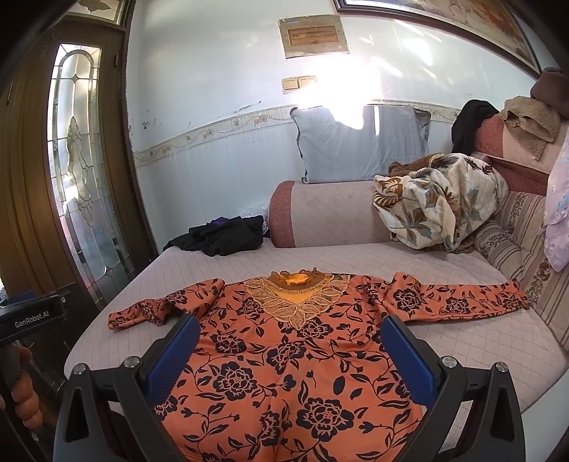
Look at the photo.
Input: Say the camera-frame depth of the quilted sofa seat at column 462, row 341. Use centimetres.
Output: 29.6 centimeters.
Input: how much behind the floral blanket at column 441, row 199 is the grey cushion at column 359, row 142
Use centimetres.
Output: 28.2 centimeters.
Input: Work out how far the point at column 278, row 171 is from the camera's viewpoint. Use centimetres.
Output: 104.0 centimeters.
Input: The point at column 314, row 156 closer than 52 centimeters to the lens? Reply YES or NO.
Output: NO.
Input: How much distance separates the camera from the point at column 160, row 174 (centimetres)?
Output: 111.2 centimeters.
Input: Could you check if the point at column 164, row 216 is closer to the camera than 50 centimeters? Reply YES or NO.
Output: NO.
